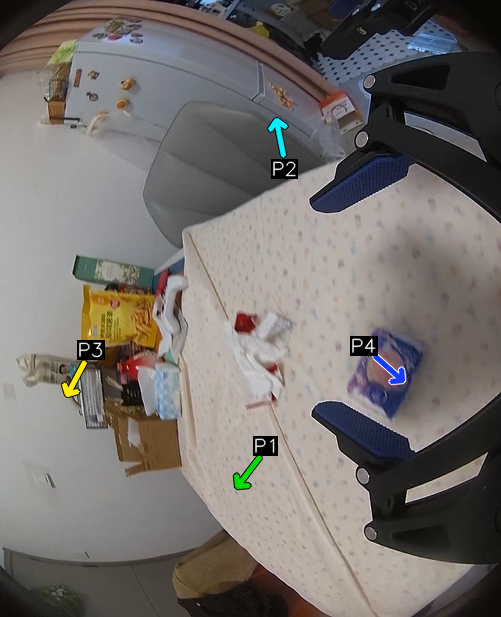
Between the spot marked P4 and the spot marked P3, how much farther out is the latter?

Around 57.9cm

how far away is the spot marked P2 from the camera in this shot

Around 87.6cm

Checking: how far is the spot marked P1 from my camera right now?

Around 35.0cm

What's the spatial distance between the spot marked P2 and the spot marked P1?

Around 135.7cm

